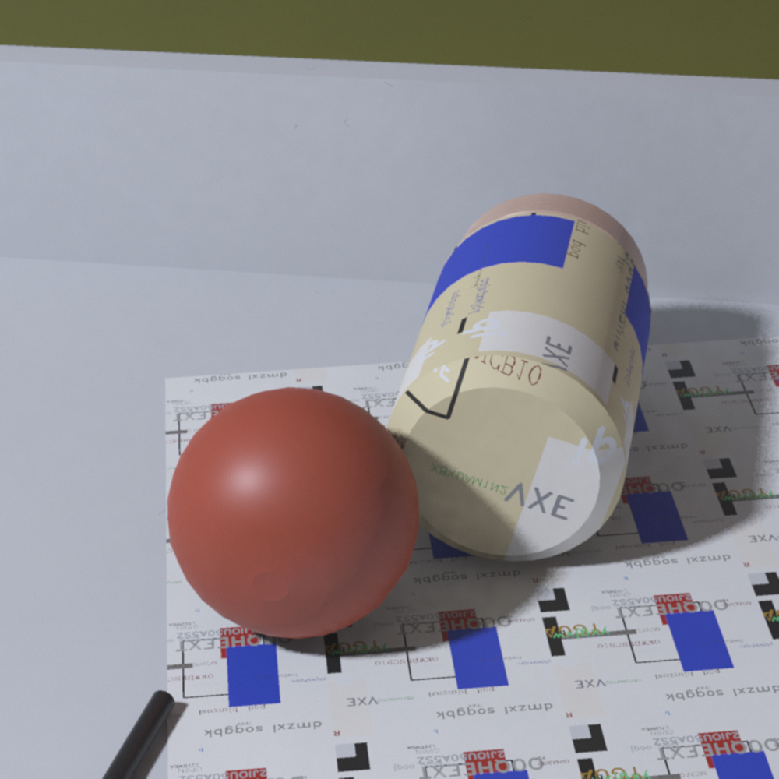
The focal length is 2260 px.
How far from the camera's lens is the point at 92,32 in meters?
0.957

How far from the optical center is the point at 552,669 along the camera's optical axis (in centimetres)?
56.7

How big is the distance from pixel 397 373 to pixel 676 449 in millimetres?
94

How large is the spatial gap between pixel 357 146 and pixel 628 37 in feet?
0.810

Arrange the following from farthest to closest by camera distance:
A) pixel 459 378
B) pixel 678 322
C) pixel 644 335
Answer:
pixel 678 322 → pixel 644 335 → pixel 459 378

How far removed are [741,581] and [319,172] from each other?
0.708ft

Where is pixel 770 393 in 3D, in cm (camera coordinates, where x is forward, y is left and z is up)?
(67.9, -11.5, -0.1)

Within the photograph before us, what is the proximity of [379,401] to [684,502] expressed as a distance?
0.104m

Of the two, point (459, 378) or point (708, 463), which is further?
point (708, 463)

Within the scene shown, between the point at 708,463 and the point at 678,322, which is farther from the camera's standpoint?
the point at 678,322

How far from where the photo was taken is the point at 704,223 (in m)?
0.717

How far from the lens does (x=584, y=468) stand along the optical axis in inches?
22.88

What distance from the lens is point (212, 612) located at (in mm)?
591

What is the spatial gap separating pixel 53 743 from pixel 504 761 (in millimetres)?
109

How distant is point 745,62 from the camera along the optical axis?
909 mm

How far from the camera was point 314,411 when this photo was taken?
0.556 metres

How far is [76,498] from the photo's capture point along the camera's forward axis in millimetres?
641

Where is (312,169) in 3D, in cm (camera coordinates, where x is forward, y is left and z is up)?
(73.3, 2.5, 7.1)

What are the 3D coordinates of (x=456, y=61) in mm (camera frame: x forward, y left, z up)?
(918, -27, 133)

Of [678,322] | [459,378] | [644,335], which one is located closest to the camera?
[459,378]

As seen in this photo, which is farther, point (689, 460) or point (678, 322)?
point (678, 322)

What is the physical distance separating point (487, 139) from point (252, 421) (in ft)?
0.640

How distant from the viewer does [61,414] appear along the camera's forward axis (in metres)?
0.680
